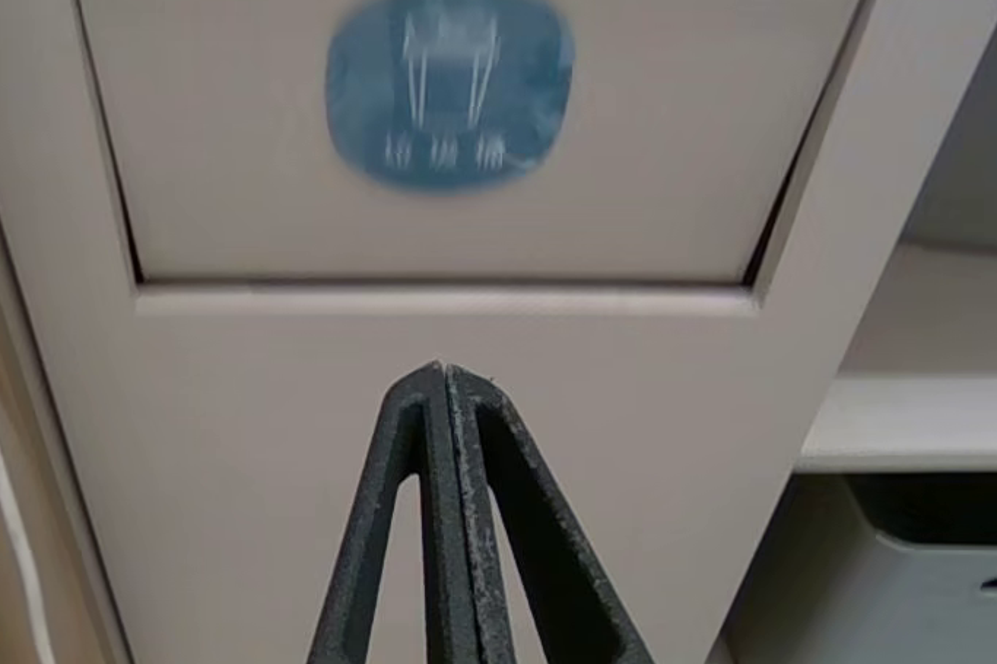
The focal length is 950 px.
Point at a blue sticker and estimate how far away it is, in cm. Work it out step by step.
Pixel: (456, 51)
Edges: (326, 69), (566, 99)
Size in the image = √((566 − 326)² + (99 − 69)²) = 242 px
Actual size ≈ 9.9 cm
Distance = focal length × actual size / size in the image = 950 × 9.9 / 242 = 38.9 cm
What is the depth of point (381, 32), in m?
0.364
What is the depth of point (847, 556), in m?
0.668
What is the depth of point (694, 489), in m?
0.541
